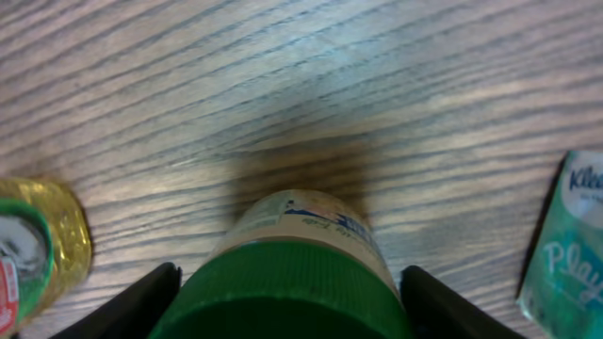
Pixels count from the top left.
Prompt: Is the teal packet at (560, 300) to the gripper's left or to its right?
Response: right

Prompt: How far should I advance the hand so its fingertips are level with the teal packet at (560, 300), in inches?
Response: 0.5

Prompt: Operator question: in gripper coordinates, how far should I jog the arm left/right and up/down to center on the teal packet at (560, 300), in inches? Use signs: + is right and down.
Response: [3.9, 0.8]

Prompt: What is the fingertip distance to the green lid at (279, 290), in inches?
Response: 1.5

